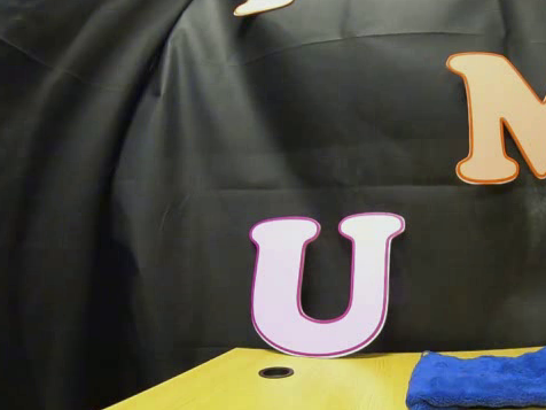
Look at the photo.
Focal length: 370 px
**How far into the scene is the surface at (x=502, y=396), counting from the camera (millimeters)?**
253 mm

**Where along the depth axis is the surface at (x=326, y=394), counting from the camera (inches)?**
14.9 in

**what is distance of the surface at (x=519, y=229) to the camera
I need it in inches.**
20.4 in

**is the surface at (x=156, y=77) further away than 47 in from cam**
no

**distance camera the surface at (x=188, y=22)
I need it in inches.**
33.0 in

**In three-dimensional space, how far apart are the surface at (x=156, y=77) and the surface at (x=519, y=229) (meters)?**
0.829 m

